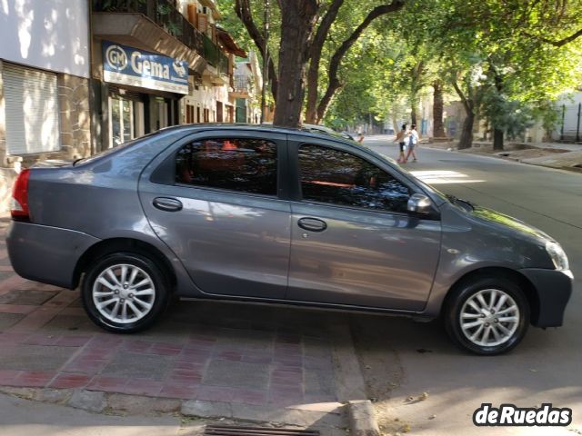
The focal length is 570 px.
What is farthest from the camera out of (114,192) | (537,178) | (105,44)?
(537,178)

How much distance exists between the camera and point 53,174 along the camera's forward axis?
4449 mm

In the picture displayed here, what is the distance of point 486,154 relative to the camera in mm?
34688

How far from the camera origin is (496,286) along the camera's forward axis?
4441 mm

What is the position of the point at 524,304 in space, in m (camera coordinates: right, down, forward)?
(1.84, 0.68, 4.48)

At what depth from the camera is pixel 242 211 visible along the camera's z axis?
4.34 meters

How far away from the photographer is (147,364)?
13.2ft

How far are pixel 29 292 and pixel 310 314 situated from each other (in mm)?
2668

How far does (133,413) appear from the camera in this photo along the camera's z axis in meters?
3.39

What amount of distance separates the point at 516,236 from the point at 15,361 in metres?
3.80

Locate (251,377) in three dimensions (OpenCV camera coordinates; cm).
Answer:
(-27, 111, 395)

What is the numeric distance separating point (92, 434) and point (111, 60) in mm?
12237

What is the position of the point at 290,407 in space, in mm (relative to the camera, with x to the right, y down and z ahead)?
(-3, 1197, 3586)

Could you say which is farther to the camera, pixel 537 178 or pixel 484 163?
pixel 484 163

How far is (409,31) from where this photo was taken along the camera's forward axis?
1923cm

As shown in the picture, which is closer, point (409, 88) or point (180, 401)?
point (180, 401)

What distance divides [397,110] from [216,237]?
7436cm

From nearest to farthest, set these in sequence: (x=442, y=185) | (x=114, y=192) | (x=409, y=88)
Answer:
(x=114, y=192), (x=442, y=185), (x=409, y=88)

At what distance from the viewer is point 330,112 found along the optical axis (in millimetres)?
45250

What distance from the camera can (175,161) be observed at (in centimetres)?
450

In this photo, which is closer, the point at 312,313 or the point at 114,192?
the point at 114,192

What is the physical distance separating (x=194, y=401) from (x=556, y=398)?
8.05 feet

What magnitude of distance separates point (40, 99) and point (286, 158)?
28.4 feet
